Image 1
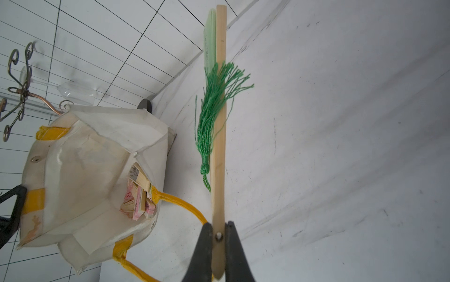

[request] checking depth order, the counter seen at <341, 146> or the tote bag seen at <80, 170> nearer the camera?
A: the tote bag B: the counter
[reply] B
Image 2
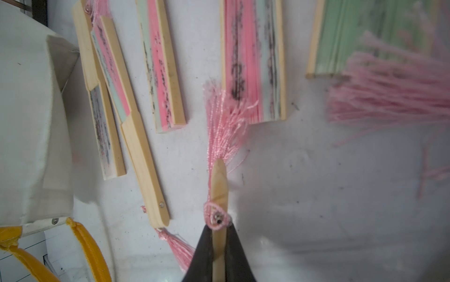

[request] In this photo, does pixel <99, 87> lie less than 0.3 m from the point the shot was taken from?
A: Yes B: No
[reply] A
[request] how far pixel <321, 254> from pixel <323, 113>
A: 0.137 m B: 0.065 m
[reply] B
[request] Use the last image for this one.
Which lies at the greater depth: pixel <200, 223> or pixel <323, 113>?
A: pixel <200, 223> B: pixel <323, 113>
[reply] A
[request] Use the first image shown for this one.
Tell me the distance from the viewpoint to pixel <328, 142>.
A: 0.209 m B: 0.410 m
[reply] A
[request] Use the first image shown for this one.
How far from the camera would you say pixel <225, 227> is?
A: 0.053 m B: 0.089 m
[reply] B
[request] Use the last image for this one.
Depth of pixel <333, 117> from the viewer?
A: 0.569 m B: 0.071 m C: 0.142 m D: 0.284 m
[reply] B
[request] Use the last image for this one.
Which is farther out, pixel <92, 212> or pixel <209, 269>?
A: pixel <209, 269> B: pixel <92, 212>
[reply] B
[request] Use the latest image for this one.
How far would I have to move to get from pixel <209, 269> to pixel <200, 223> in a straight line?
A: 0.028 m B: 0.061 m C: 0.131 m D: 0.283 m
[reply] B
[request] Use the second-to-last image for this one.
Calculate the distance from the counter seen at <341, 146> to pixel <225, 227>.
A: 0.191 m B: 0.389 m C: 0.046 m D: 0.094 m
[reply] A
